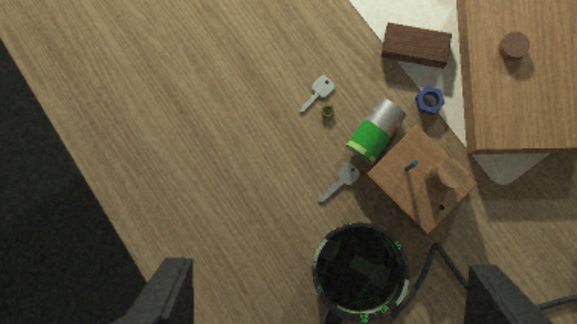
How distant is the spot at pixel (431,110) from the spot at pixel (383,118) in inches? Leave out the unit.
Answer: 2.2
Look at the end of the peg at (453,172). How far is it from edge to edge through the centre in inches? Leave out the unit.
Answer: 1.0
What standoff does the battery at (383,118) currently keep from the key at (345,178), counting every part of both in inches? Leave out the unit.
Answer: 0.4
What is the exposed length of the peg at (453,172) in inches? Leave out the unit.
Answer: 2.5
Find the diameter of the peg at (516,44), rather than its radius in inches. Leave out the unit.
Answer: 1.0
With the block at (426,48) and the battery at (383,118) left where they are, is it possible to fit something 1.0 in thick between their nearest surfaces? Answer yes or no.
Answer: yes
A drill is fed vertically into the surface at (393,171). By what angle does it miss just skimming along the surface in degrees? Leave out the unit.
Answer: 90
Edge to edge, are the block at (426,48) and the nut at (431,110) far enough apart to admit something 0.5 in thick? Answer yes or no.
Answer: yes
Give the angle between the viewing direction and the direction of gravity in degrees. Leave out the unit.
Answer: 8
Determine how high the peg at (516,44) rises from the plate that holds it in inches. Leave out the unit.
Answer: 0.5
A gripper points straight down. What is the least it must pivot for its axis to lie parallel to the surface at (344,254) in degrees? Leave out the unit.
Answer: 90
